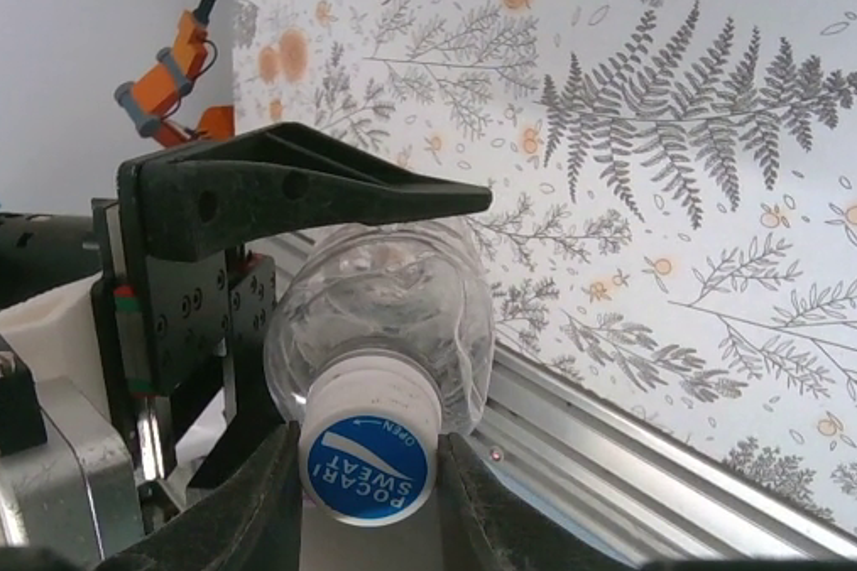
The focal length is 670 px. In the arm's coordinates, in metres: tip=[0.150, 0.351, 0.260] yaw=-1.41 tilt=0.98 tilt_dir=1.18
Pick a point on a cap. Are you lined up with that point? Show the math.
Cap: pixel (369, 460)
Where the gripper would land, going straight down: (821, 261)
Offset right in the image ≈ 0.010 m, ignoring height (the point only appears left of the landing spot because of the viewpoint)
Offset up in the image ≈ 0.003 m
Image right, in the arm's axes = (cos(yaw), sin(yaw)) = (cos(-1.41), sin(-1.41)) = (0.160, -0.987)
Image up, in the arm's axes = (-sin(yaw), cos(yaw)) = (0.987, 0.160)
Move = offset right × image right + offset up × image up = 0.010 × (0.160, -0.987) + 0.003 × (0.987, 0.160) = (0.005, -0.009) m
Target = tip + move = (0.150, 0.351) + (0.005, -0.009) = (0.155, 0.342) m
Distance to move = √(0.005² + (-0.009)²) = 0.010 m
Lined up (within 0.02 m)? 0.010 < 0.02, so yes
